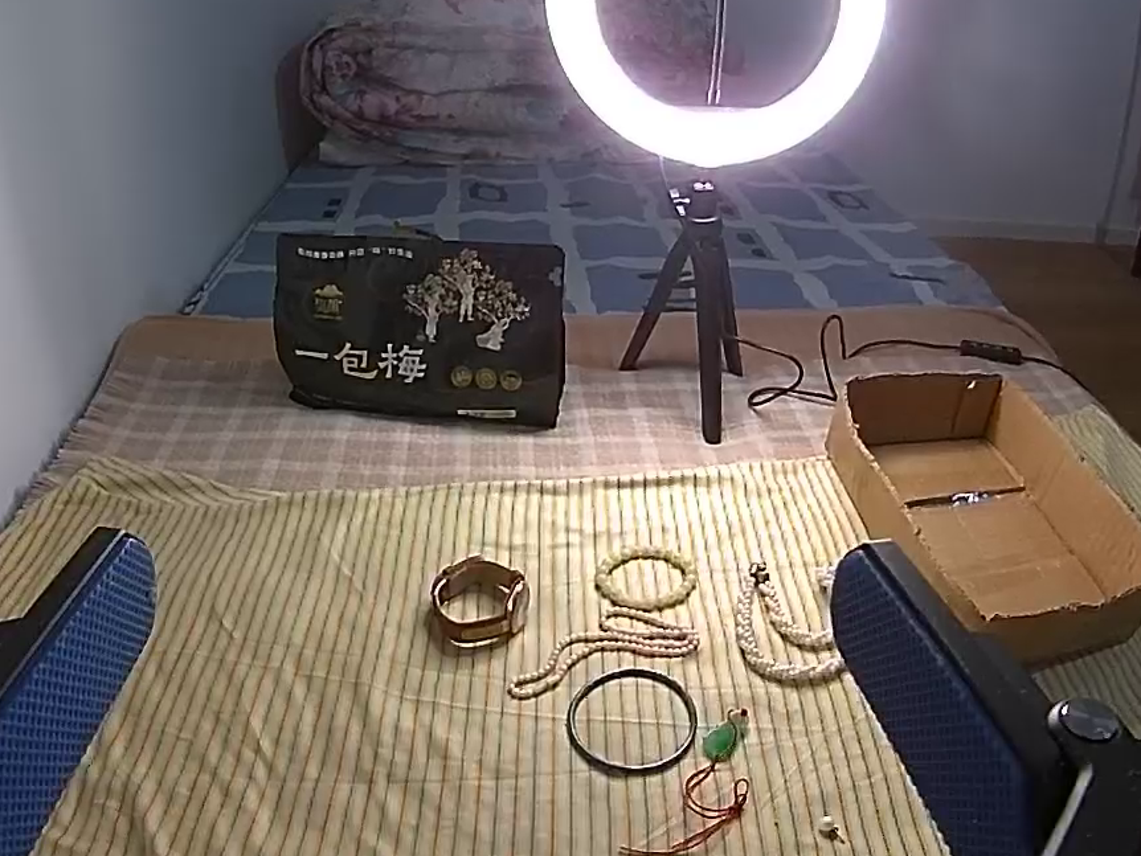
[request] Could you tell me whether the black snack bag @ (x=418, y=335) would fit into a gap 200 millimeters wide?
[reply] yes
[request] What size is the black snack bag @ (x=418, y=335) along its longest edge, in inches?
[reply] Looks like 9.5 inches.
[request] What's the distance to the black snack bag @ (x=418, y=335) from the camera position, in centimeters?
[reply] Approximately 64.8 centimeters.
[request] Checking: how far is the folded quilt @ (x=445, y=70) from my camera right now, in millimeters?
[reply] The folded quilt @ (x=445, y=70) sits about 1309 millimeters away.
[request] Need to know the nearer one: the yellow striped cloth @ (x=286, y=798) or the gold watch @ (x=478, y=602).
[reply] I'd say the yellow striped cloth.
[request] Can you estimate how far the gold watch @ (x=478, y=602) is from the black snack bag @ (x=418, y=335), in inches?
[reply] roughly 9.2 inches
